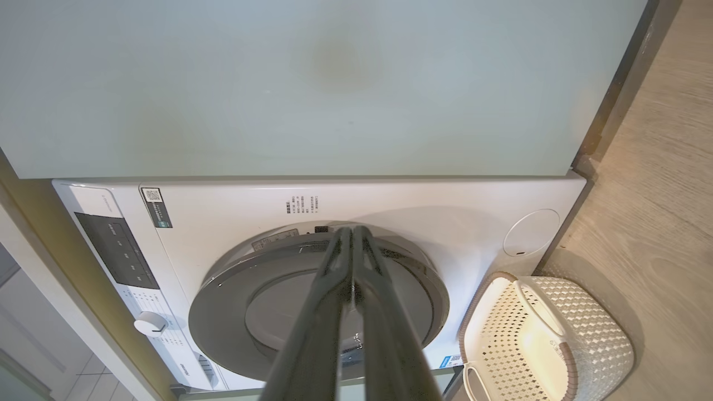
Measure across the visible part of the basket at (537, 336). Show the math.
Physical size ≈ 30.5 cm
Edges: (459, 336), (626, 336)
Apparent size = 626 − 459 = 167 px
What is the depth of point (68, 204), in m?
0.36
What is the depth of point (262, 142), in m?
0.33
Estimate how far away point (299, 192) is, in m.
0.37
